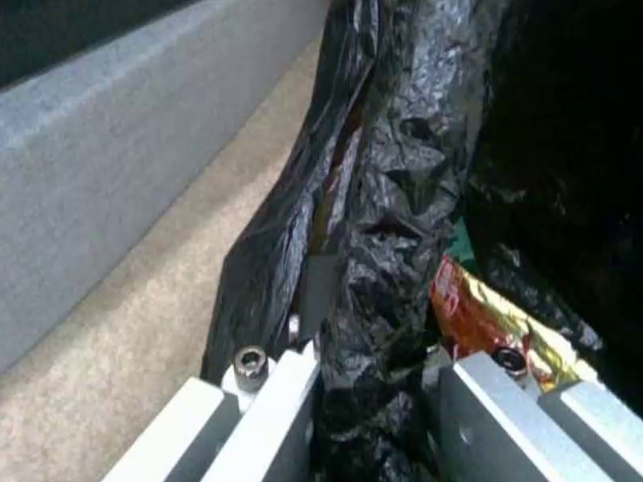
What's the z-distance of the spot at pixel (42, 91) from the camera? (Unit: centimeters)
32.4 cm

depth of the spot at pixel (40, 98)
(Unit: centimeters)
32.0 cm

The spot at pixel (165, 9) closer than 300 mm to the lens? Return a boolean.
False

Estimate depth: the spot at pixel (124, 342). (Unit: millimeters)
418 mm

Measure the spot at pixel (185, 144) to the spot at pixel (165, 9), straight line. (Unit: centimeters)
12.6 cm

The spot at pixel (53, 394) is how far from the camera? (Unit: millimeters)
383 mm

